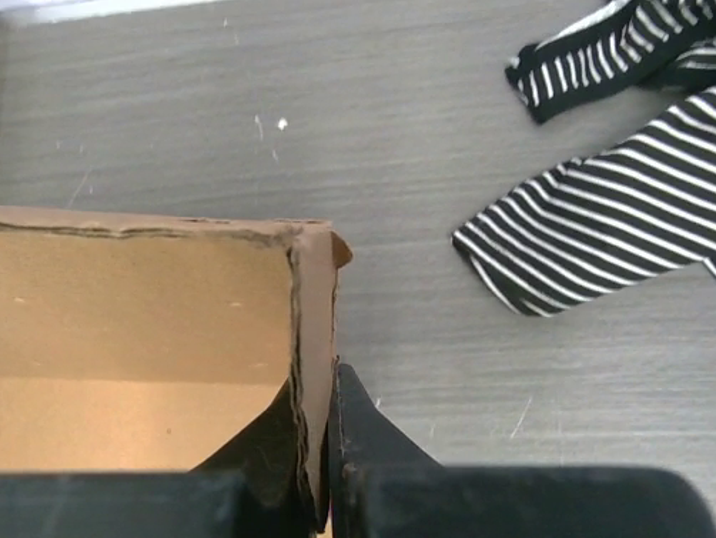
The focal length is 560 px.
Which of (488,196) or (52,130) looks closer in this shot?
(488,196)

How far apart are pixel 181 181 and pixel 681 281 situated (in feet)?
1.12

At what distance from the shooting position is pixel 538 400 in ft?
1.16

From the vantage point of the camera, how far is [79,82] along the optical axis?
43.6cm

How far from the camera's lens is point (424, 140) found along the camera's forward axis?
0.39m

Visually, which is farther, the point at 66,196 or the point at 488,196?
the point at 66,196

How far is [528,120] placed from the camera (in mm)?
389

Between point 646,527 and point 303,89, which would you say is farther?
point 303,89

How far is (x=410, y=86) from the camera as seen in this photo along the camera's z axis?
0.40 m

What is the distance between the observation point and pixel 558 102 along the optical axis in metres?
0.37

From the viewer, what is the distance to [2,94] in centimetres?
44.2

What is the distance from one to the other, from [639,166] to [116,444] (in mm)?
351

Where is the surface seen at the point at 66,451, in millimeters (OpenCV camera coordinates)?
(-182, 114, 333)

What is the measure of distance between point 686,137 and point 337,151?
21.1 cm

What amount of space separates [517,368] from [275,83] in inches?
10.34

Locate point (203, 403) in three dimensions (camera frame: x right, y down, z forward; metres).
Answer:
(-0.097, 0.084, 0.342)

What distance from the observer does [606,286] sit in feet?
1.10
